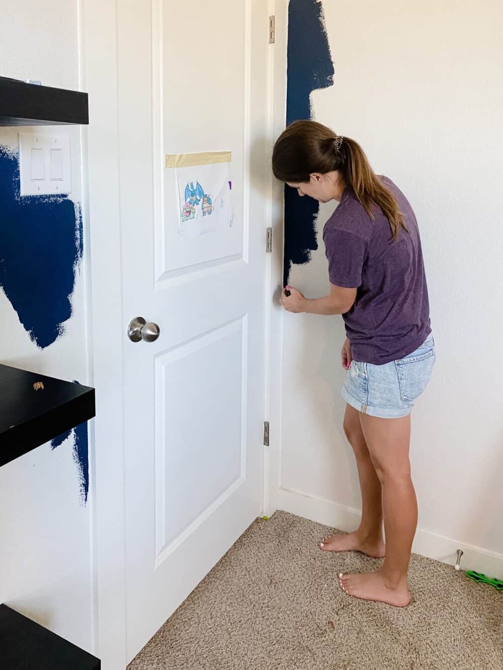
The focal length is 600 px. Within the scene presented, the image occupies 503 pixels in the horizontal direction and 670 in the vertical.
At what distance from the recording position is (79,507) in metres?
1.39

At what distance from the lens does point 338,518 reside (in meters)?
2.29

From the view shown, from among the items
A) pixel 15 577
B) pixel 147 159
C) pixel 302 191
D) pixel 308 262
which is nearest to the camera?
pixel 15 577

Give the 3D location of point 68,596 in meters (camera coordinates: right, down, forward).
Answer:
(-0.42, 0.61, 1.39)

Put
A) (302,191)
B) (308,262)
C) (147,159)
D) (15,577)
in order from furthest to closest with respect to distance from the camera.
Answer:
(308,262), (302,191), (147,159), (15,577)

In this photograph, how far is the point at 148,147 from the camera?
147 cm

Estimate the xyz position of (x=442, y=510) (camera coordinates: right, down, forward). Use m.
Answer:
(0.67, 0.61, 2.09)

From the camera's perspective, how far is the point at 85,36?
1224 mm

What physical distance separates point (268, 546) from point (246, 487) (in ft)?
0.73

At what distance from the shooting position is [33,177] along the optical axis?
1.16 meters

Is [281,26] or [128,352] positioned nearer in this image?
[128,352]

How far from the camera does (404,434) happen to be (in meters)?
1.86

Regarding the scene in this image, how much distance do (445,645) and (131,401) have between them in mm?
1161

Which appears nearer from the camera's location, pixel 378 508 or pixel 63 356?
pixel 63 356

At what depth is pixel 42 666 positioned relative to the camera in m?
1.08

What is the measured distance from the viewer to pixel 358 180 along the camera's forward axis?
5.44 ft

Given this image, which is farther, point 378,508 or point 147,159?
point 378,508

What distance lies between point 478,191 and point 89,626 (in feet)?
5.35

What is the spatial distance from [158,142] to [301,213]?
29.9 inches

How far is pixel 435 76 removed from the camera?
6.01 ft

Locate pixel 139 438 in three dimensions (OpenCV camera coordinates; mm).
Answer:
(-295, 271, 1573)

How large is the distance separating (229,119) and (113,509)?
1167mm

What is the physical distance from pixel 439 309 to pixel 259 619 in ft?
3.70
